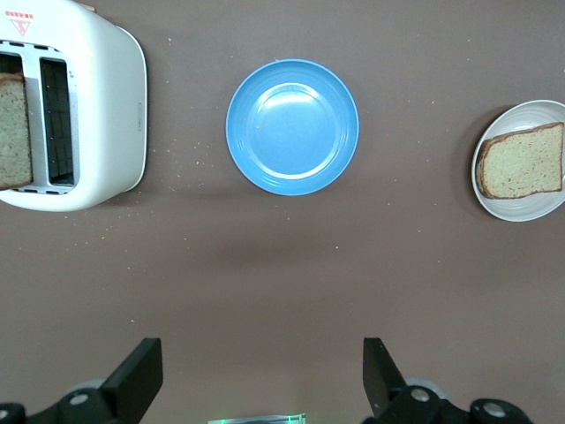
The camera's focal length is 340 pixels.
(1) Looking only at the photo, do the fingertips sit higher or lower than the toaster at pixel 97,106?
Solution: lower
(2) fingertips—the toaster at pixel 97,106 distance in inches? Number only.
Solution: 12.7
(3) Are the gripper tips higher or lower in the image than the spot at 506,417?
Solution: higher
